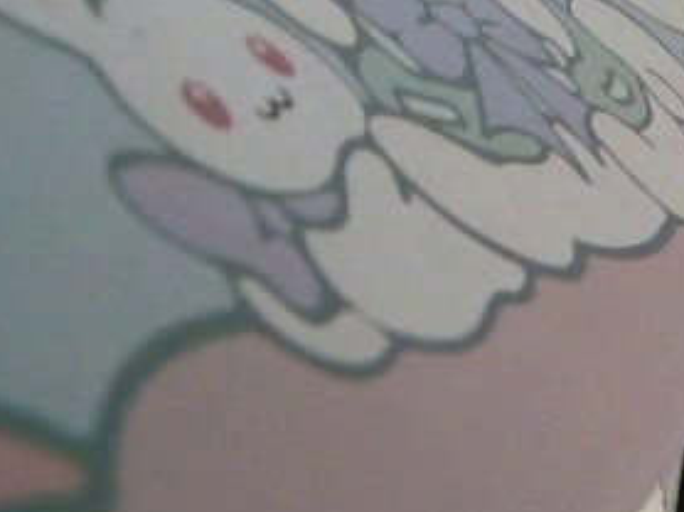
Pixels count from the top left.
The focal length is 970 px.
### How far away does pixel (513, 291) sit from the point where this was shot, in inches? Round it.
3 inches

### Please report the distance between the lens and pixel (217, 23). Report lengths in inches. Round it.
3 inches

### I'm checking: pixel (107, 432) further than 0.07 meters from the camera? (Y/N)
N

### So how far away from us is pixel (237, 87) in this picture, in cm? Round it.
7 centimeters

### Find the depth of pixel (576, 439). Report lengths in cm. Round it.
6 centimeters

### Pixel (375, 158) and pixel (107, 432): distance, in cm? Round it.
3 centimeters

